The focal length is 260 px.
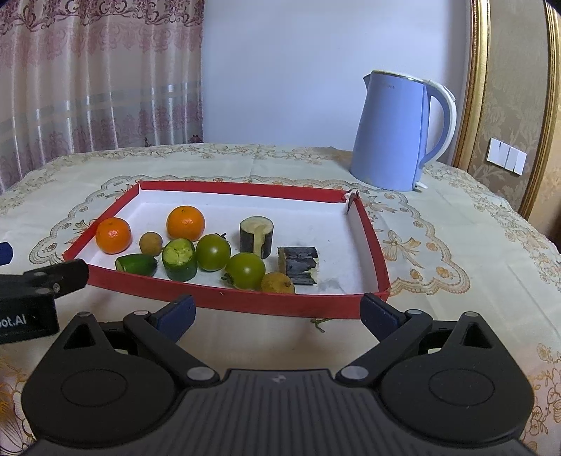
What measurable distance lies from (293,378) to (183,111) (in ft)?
4.730

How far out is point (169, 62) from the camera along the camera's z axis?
0.997 metres

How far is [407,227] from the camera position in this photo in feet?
1.159

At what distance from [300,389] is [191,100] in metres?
1.464

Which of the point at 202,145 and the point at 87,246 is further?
the point at 202,145

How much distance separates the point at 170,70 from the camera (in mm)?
1027

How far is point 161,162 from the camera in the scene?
520 millimetres

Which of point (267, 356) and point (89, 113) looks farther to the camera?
point (89, 113)

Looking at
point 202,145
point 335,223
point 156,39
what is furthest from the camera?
point 156,39

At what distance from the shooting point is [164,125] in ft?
3.750

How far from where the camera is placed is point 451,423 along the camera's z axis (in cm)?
3.3

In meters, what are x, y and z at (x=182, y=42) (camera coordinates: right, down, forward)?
(-0.480, -0.953, 0.994)

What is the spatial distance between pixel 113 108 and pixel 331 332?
1.101m

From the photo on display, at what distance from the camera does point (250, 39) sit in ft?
3.193

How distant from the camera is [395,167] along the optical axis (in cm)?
45.7

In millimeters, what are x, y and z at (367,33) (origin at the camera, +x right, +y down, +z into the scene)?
(357, -798, 775)

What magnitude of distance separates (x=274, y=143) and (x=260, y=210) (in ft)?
3.085
